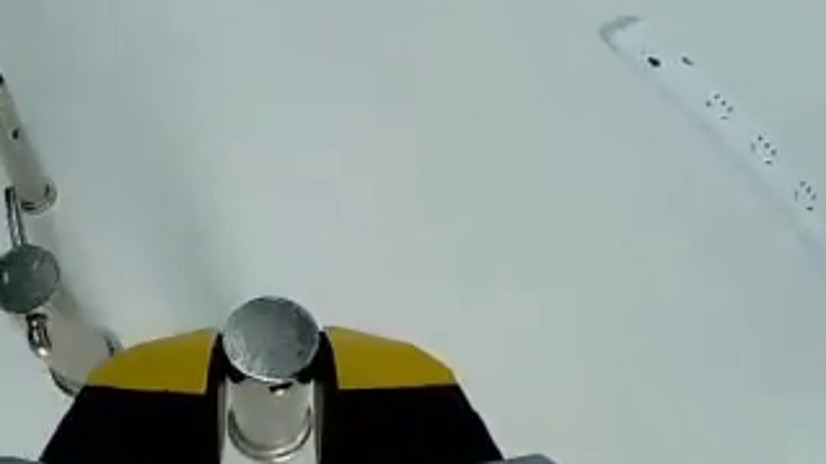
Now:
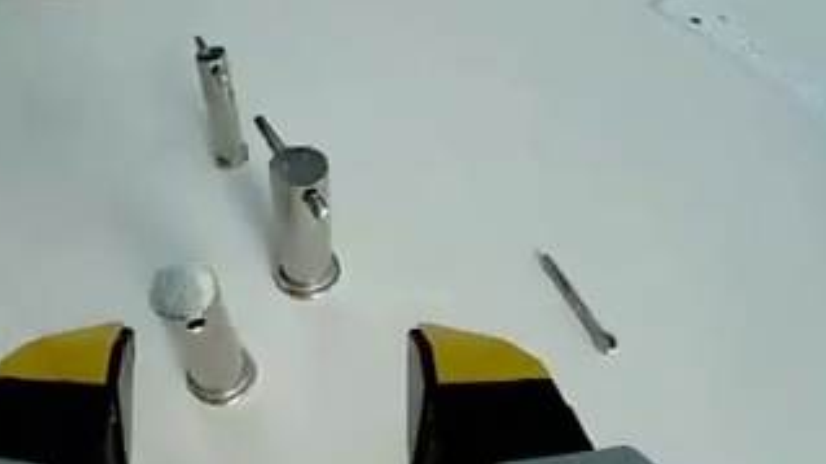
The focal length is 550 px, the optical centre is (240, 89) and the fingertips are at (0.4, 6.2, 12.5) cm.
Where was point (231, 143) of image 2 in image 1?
[30, 181]
